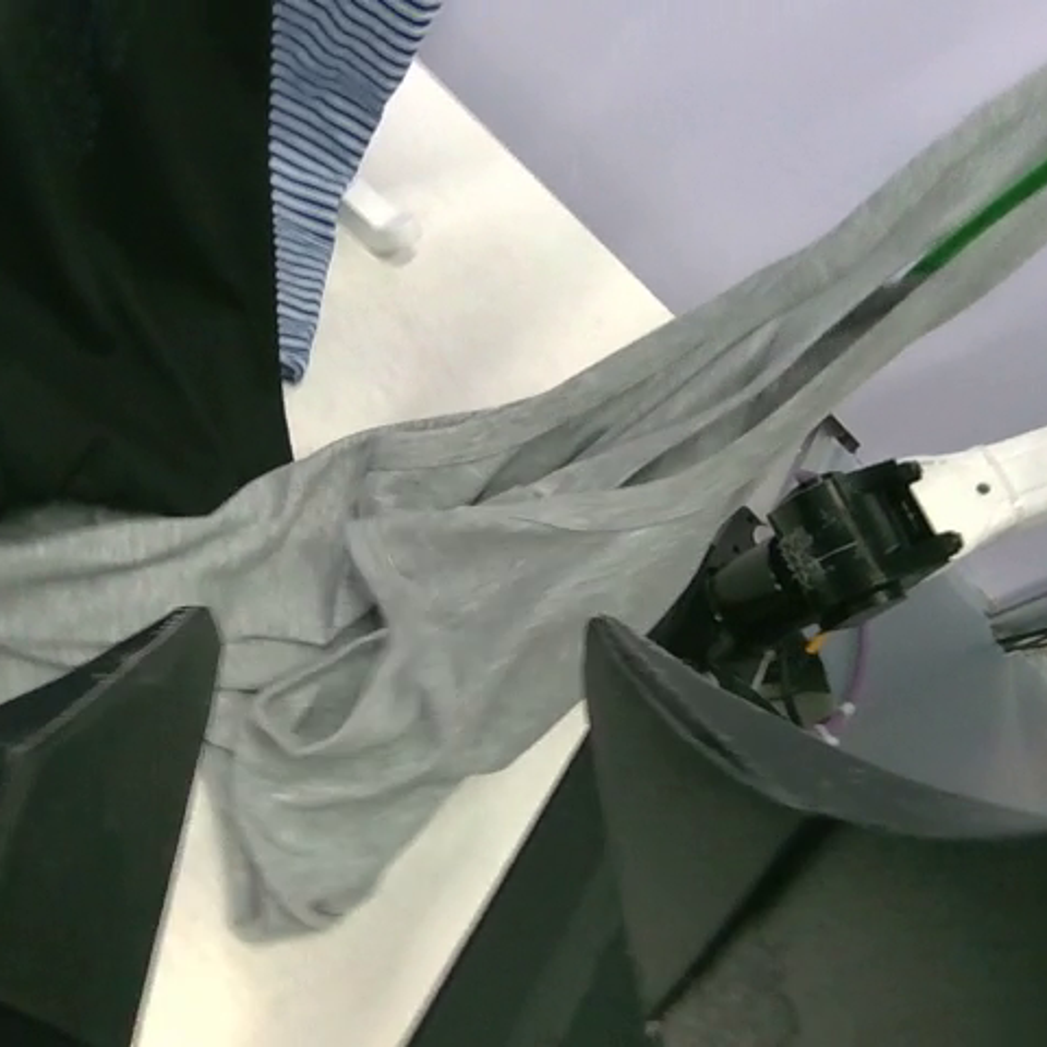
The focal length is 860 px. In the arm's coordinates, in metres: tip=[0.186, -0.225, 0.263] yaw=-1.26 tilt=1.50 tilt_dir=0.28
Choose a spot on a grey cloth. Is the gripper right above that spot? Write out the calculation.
Grey cloth: pixel (402, 587)
Spot straight below the gripper: (113, 896)
Gap right in the image ≈ 0.100 m
Gap up in the image ≈ 0.148 m
Image right, in the arm's axes = (cos(yaw), sin(yaw)) = (cos(-1.26), sin(-1.26)) = (0.306, -0.952)
Image up, in the arm's axes = (-sin(yaw), cos(yaw)) = (0.952, 0.306)
Move = gap right × image right + gap up × image up = 0.100 × (0.306, -0.952) + 0.148 × (0.952, 0.306) = (0.171, -0.050) m
Target = tip + move = (0.186, -0.225) + (0.171, -0.050) = (0.357, -0.275) m
Length of the move = √(0.171² + (-0.050)²) = 0.178 m
Lined up (within 0.02 m)? 0.178 ≥ 0.02, so no
